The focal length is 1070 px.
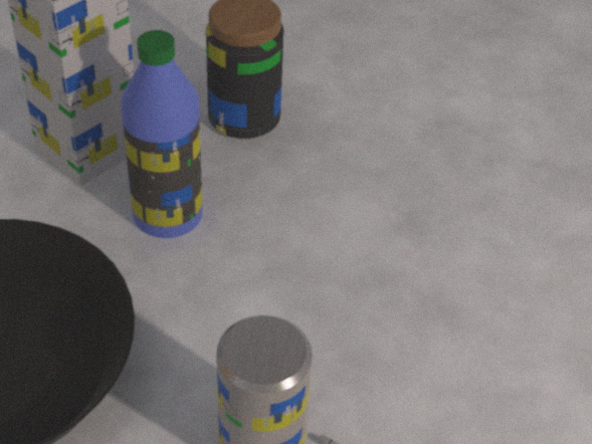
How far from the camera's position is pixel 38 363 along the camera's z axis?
2.830 ft

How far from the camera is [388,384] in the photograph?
86.9 cm

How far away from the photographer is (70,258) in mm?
910

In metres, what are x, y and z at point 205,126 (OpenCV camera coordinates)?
(-0.091, -0.095, 1.071)

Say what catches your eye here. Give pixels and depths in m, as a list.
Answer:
- bottle [162,140]: 0.880 m
- box [73,59]: 0.906 m
- jar [244,65]: 0.986 m

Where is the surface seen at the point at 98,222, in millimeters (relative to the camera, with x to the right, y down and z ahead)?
(-181, 0, 977)

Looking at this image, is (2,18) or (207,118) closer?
(207,118)

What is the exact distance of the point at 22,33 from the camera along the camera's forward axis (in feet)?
3.044

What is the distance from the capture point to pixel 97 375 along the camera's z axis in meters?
0.857

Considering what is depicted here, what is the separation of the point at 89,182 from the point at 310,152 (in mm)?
217

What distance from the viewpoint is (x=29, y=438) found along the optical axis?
81.5 cm

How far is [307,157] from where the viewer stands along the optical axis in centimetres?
104.6

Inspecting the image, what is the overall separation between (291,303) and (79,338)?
0.597ft

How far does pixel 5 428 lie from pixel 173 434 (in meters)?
0.130

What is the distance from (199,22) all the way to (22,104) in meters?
0.226

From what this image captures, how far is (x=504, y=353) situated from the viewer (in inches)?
35.23
